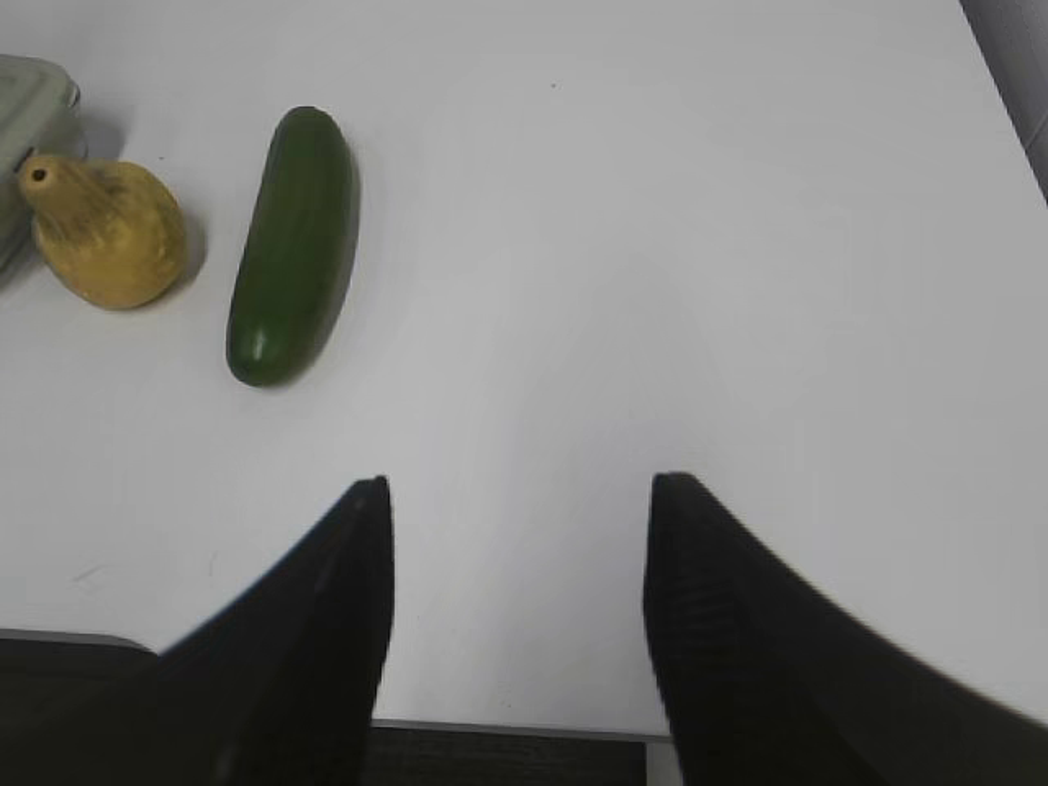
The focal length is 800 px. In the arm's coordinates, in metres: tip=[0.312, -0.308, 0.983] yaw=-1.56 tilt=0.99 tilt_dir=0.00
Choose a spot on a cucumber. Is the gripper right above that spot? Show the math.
Cucumber: pixel (293, 246)
Going straight down, the gripper lands at: (495, 743)
Gap right in the picture ≈ -0.102 m
Gap up in the picture ≈ 0.220 m
Picture right, in the arm's axes = (cos(yaw), sin(yaw)) = (cos(-1.56), sin(-1.56)) = (0.011, -1.000)
Picture up, in the arm's axes = (-sin(yaw), cos(yaw)) = (1.000, 0.011)
Move = gap right × picture right + gap up × picture up = -0.102 × (0.011, -1.000) + 0.220 × (1.000, 0.011) = (0.219, 0.104) m
Goal = tip + move = (0.312, -0.308) + (0.219, 0.104) = (0.531, -0.204) m
Distance to move = √(0.219² + 0.104²) = 0.242 m
Lined up (within 0.02 m)? 0.242 ≥ 0.02, so no
